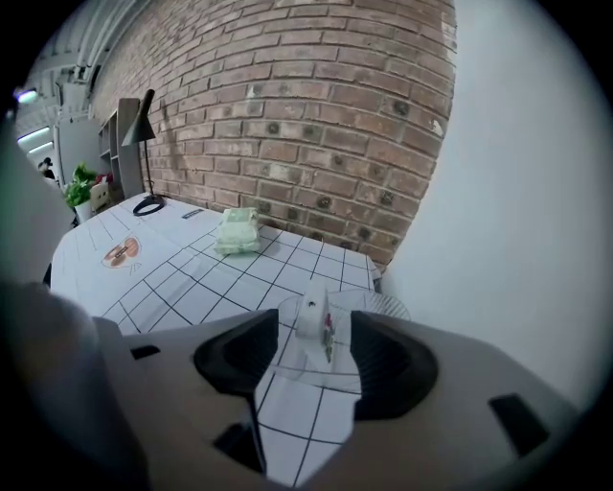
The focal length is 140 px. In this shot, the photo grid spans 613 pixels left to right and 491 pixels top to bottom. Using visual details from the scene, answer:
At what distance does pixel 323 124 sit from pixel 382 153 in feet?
0.554

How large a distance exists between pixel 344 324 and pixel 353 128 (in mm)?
438

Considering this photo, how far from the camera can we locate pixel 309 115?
301 mm

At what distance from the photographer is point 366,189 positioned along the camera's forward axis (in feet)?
1.202

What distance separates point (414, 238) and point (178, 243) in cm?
64.1

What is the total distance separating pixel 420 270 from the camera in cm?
27.8

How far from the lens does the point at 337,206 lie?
41.2 centimetres

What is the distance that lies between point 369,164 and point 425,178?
160 millimetres

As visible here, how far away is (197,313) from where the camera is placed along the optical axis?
0.196 m

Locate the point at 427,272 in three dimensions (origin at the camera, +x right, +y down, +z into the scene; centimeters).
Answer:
(25.0, 6.4, 25.1)

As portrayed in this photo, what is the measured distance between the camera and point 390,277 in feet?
1.401

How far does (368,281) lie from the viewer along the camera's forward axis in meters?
0.343

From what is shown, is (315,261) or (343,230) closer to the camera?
(315,261)

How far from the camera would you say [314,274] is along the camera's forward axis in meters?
0.331

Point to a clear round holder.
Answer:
[383,310]

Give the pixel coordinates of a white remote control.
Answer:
(314, 321)

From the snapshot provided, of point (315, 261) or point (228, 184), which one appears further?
point (228, 184)

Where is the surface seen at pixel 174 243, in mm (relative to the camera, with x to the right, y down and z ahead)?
(-366, 1, 311)
